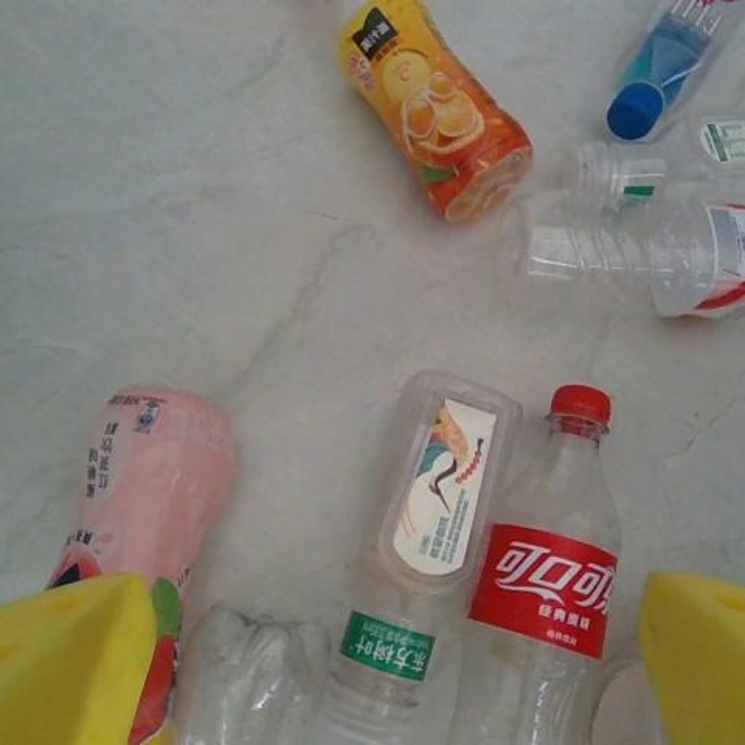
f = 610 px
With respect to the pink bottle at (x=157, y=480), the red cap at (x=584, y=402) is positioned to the right in the frame.
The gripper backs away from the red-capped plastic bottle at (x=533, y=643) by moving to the left.
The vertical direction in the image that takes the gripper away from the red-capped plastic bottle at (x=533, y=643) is up.
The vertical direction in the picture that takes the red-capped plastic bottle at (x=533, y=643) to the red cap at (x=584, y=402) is up.
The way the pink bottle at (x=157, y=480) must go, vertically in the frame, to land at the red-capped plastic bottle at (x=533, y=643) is down.
